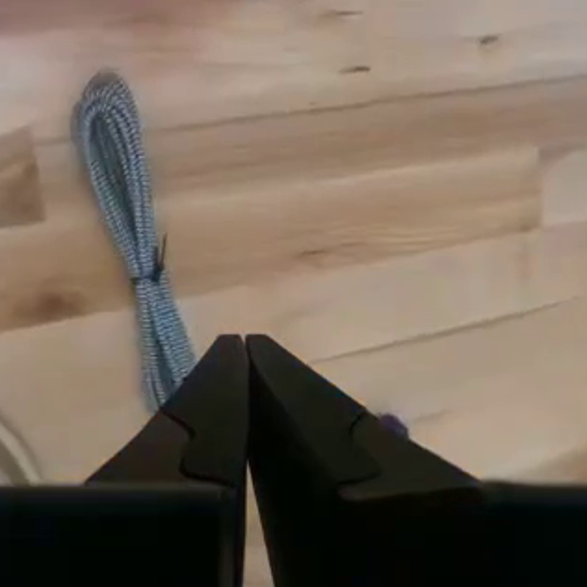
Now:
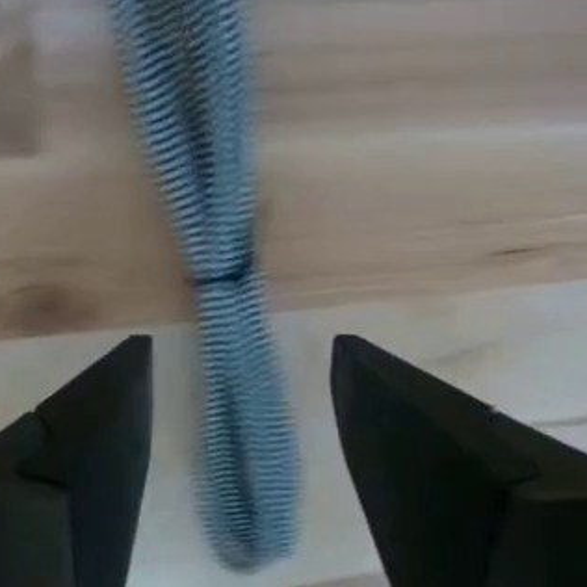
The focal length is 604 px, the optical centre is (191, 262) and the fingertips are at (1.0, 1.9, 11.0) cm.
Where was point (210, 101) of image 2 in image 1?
[132, 186]
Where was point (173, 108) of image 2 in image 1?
[112, 192]
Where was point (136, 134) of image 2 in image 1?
[96, 206]
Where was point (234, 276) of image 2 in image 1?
[153, 276]
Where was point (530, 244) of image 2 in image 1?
[321, 247]
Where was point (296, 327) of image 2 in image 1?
[192, 305]
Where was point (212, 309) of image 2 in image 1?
[144, 295]
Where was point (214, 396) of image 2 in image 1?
[150, 349]
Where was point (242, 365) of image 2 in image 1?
[163, 328]
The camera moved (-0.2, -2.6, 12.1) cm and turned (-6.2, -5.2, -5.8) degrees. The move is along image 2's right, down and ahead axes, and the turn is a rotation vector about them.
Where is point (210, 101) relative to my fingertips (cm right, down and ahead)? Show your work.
In image 1: (132, 186)
Lens distortion: small
With the camera's turn undone = (132, 186) rotated by (6.2, 5.2, 5.8) degrees = (198, 116)
Parallax in y = 116 - 101 = 15 px
Pixels from centre = 116 - 262 = -146 px
Depth = (focal length * move down - pixels from centre * move ahead) / parallax = (604 * (-2.6) - (-146) * 12.1) / 15 = (-1570.4 - (-1766.6)) / 15 = 196.2 / 15 = 13.1 cm
Right of the camera = (x - centre x) * depth / focal length = (210 - 191) * 13.1 / 604 = 0.4 cm
Down from the camera = (y - centre y) * depth / focal length = (101 - 262) * 13.1 / 604 = -3.5 cm
From the fingertips = (right, down, depth) - fingertips = (0.4, -3.5, 13.1) - (1.0, 1.9, 11.0) = (-0.6, -5.4, 2.1) cm
If I closed now, would that point be between the fingertips? no
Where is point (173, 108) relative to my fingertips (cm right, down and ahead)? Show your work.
In image 1: (112, 192)
Lens distortion: small
With the camera's turn undone = (112, 192) rotated by (6.2, 5.2, 5.8) degrees = (177, 120)
Parallax in y = 120 - 108 = 12 px
Pixels from centre = 120 - 262 = -142 px
Depth = (focal length * move down - pixels from centre * move ahead) / parallax = (604 * (-2.6) - (-142) * 12.1) / 12 = (-1570.4 - (-1718.2)) / 12 = 147.8 / 12 = 12.3 cm
Right of the camera = (x - centre x) * depth / focal length = (173 - 191) * 12.3 / 604 = -0.4 cm
Down from the camera = (y - centre y) * depth / focal length = (108 - 262) * 12.3 / 604 = -3.1 cm
From the fingertips = (right, down, depth) - fingertips = (-0.4, -3.1, 12.3) - (1.0, 1.9, 11.0) = (-1.4, -5.0, 1.3) cm
If I closed now, would that point be between the fingertips? no
